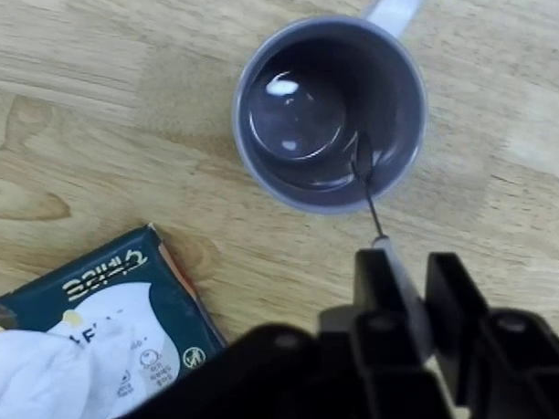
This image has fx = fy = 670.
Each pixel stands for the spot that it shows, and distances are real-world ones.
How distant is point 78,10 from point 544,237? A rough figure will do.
325 mm

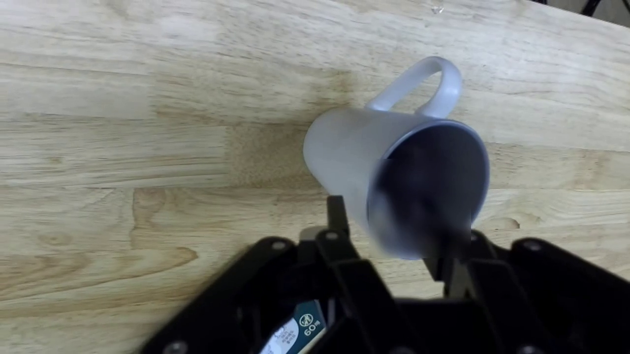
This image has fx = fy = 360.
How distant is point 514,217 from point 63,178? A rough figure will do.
451 mm

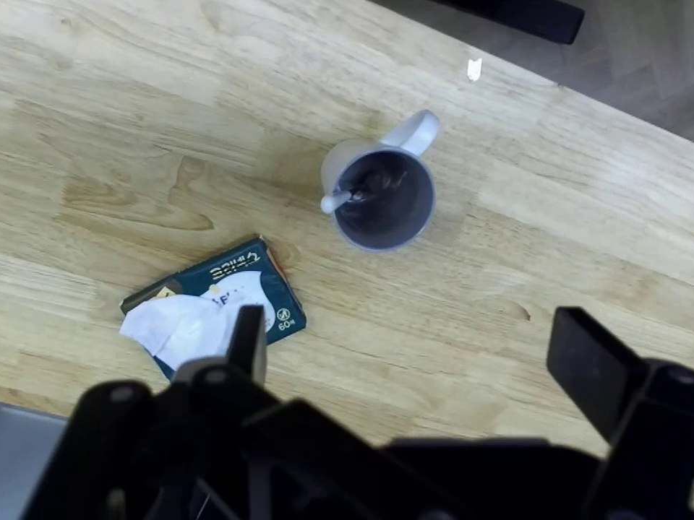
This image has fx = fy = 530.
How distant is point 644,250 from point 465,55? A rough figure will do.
306 mm

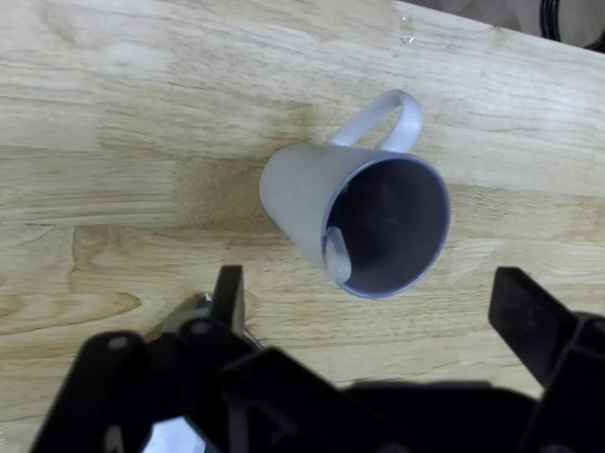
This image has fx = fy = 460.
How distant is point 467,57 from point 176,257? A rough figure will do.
295 mm

